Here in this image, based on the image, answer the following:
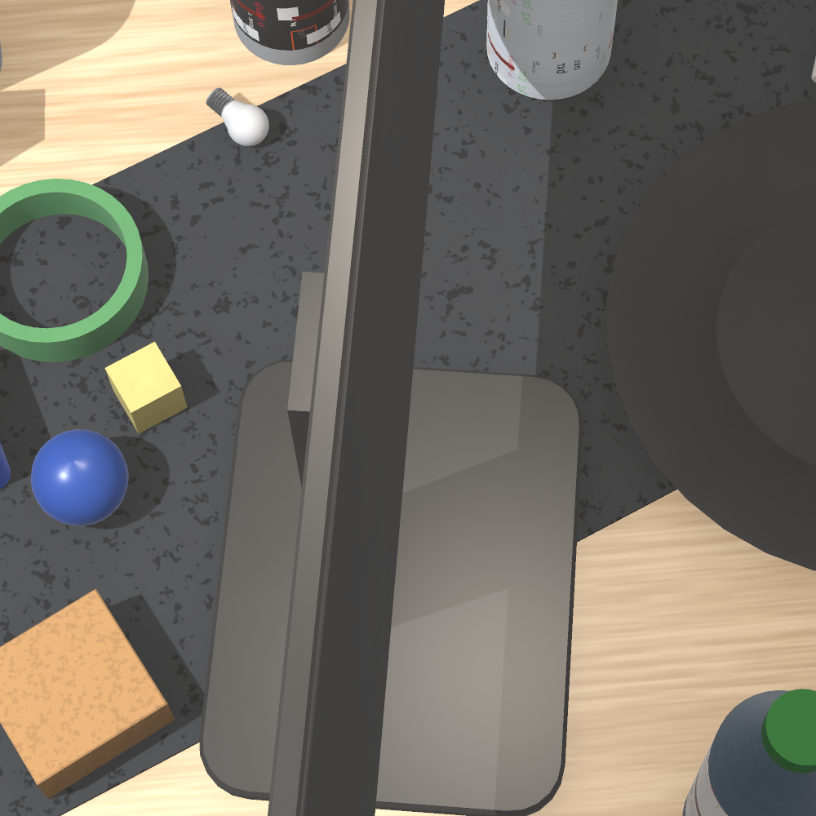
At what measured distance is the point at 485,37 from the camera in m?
1.153

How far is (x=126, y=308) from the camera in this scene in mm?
1076

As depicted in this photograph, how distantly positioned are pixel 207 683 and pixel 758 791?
28.1 centimetres

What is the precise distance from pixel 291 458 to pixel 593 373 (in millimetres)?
157

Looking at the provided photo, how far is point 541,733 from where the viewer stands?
0.998m

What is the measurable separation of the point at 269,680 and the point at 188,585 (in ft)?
0.215

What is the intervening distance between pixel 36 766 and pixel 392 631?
6.93 inches

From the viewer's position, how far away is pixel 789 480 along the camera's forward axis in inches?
41.14

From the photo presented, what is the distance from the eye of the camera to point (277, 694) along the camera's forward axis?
3.305 ft

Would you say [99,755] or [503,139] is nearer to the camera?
[99,755]

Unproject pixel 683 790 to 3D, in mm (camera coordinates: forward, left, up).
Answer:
(998, -127, -177)

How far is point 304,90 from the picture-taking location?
1.142 meters

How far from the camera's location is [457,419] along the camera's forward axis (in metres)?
1.059

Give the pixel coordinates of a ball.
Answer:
[79,477]

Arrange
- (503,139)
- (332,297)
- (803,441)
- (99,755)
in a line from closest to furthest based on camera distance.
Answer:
(332,297) < (99,755) < (803,441) < (503,139)

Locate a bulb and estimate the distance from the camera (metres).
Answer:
[239, 117], 1.113 metres

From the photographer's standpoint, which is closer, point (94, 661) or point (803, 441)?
point (94, 661)

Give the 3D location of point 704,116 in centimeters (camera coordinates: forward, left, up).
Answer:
(113.2, -15.6, 15.3)

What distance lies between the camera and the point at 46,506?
1.023 m
